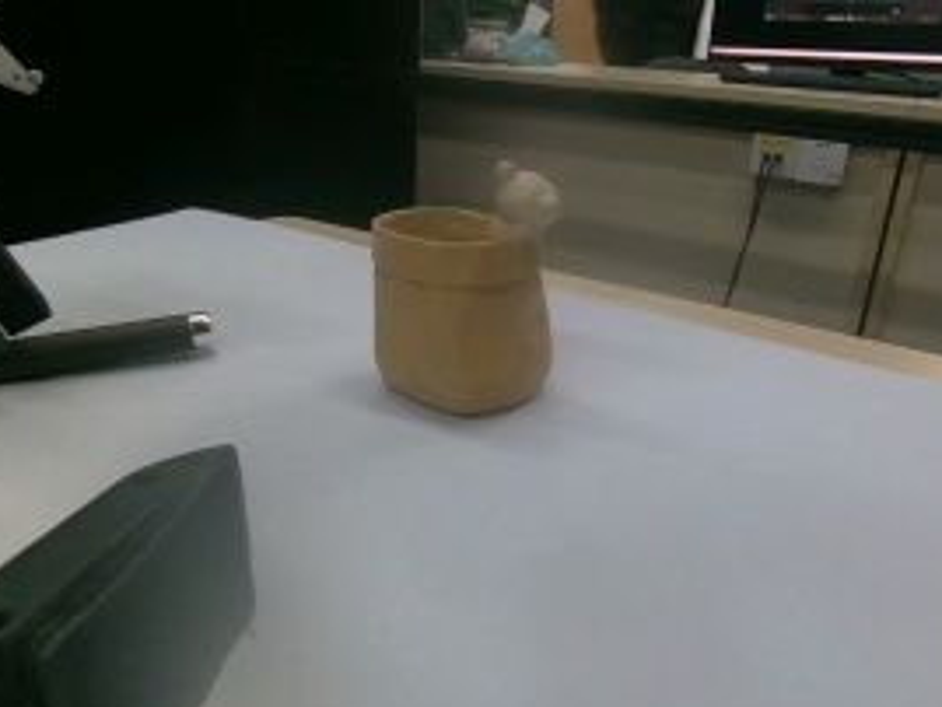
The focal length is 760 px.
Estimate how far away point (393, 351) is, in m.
0.345
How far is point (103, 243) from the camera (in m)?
0.566
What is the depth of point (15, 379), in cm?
35.4
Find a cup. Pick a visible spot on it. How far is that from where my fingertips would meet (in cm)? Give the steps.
Where the fingertips would meet: at (608, 477), depth ≈ 11.2 cm
Cup: at (463, 313), depth ≈ 32.2 cm
Ahead = object depth - fingertip depth = 32.2 - 11.2 = 21.0 cm
Right of the fingertips ≈ -4.4 cm
Down from the fingertips ≈ -5.4 cm
Total distance = √(ahead² + right² + down²) = √(21.0² + (-4.4)² + (-5.4)²) = 22.1 cm
